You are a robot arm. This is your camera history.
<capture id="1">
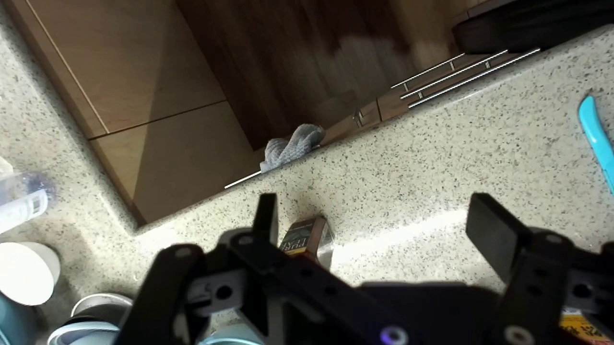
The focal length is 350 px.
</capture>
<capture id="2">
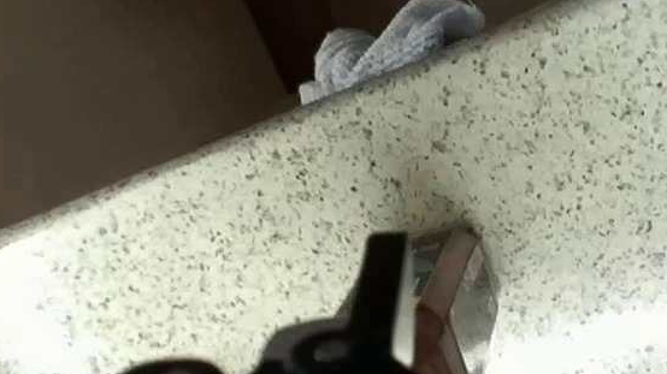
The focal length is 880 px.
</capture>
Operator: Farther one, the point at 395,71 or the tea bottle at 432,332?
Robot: the point at 395,71
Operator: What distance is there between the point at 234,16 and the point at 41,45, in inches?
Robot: around 16.9in
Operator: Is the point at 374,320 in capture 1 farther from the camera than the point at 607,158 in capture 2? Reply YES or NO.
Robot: NO
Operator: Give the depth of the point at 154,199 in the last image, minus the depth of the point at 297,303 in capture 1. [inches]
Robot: 18.3in
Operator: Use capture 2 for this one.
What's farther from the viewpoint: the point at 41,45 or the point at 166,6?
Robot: the point at 166,6
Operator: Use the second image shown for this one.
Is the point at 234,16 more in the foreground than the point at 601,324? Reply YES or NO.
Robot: NO
